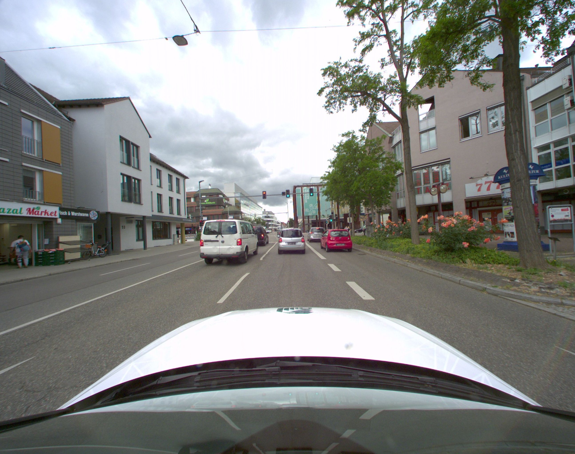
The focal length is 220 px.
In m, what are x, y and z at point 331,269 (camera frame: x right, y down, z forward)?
(1.40, 1.54, 7.58)

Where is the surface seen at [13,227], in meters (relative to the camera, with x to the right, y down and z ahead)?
(-17.20, 0.12, 13.32)

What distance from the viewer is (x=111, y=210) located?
660 inches

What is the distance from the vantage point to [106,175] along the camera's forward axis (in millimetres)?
16568

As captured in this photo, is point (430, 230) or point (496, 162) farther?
point (496, 162)

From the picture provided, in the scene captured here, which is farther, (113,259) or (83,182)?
(83,182)

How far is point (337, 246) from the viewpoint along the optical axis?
519 inches

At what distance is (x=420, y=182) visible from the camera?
73.0 feet

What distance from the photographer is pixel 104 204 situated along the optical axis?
16499 millimetres

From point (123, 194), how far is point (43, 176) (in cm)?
620

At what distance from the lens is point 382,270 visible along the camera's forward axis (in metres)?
7.43

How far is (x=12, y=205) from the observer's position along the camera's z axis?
10.7 m

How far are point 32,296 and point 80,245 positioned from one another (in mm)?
9840

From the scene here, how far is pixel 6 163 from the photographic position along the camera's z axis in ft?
34.8

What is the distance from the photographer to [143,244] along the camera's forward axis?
79.0 feet

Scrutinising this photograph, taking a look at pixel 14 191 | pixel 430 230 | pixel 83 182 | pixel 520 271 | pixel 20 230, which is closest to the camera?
pixel 520 271

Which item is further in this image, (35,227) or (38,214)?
(35,227)

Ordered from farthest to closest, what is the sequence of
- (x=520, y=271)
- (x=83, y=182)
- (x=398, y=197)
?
(x=398, y=197), (x=83, y=182), (x=520, y=271)

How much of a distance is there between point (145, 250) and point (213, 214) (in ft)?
154

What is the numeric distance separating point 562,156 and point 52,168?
33625 mm

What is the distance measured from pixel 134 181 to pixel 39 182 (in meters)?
7.88

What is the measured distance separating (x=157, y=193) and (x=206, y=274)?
24745 millimetres

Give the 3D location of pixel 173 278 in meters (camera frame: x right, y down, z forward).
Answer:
(-3.84, 1.69, 7.00)
